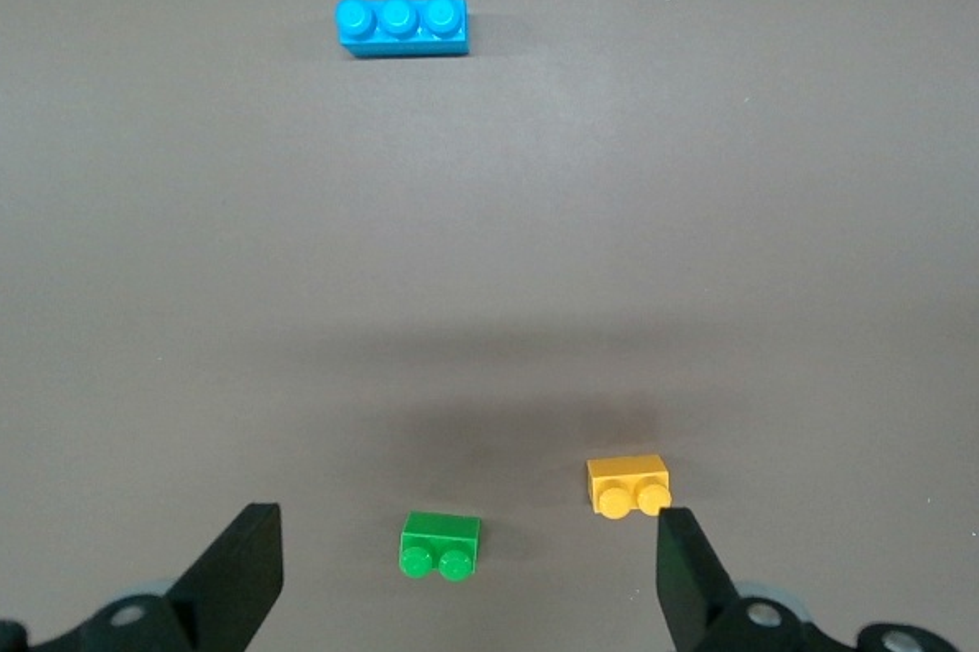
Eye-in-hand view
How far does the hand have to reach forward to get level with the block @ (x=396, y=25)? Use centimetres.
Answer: Projected onto the approach axis, the distance from the fingertips to the block @ (x=396, y=25) comes to 32 centimetres.
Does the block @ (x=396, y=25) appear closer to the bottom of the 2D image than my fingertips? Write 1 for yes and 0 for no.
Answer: 0.
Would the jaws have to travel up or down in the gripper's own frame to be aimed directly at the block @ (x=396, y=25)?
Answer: For pointing at the block @ (x=396, y=25), the required vertical shift in the gripper's frame is up.
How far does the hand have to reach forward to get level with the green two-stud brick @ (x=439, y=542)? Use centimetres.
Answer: Projected onto the approach axis, the distance from the fingertips to the green two-stud brick @ (x=439, y=542) comes to 34 centimetres.
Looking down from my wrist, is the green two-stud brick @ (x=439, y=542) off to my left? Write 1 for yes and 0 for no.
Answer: 1
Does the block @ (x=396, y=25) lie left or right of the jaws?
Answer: The block @ (x=396, y=25) is positioned to the gripper's left.
